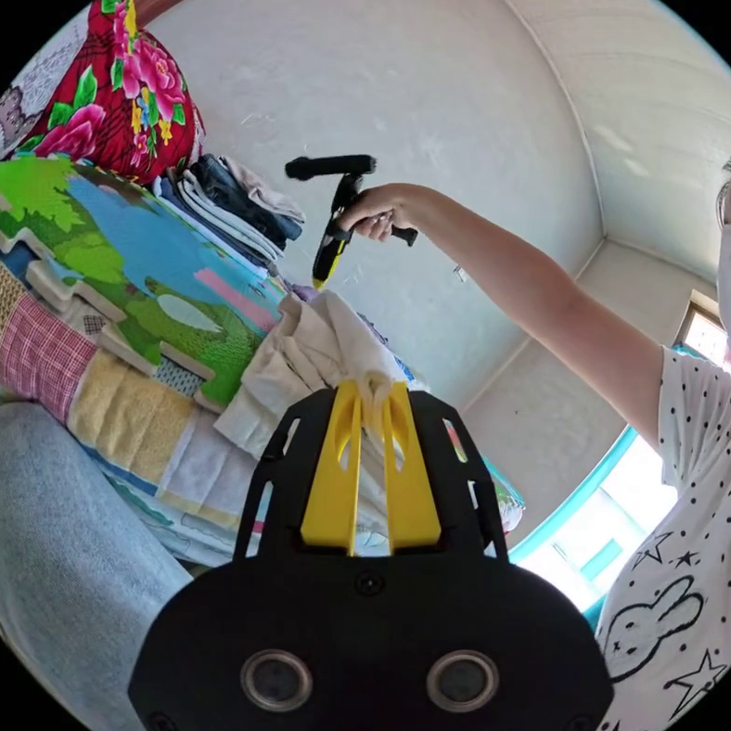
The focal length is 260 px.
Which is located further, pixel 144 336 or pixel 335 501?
pixel 144 336

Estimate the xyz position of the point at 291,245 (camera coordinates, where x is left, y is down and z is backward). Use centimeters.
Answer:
(38.2, -61.8, -124.3)

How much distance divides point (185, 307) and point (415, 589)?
329 millimetres

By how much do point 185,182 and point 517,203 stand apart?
2.058m

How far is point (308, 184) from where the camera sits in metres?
1.125

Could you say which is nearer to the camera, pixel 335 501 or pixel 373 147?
pixel 335 501

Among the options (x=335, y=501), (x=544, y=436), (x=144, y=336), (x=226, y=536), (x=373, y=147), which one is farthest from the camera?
(x=544, y=436)

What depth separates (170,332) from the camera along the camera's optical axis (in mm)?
208

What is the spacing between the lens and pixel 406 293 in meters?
1.646

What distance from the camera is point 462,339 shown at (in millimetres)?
2039

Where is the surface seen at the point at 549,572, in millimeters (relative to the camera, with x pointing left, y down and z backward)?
(-1592, 1794, -1461)

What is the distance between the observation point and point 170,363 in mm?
197

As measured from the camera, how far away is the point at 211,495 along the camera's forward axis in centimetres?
20.2

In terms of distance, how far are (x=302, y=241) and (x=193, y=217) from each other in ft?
2.299

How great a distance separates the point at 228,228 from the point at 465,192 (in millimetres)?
1455

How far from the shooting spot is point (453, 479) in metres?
0.072

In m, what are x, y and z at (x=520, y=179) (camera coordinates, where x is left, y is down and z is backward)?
(-1.137, -1.407, -1.453)

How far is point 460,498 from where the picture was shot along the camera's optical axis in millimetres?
66

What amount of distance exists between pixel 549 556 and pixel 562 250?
9.364 ft

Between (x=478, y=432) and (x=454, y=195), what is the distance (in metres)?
2.012

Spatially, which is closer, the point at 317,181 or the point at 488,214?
the point at 317,181

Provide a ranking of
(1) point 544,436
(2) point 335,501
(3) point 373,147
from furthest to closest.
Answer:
(1) point 544,436
(3) point 373,147
(2) point 335,501

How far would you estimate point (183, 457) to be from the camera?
0.187m
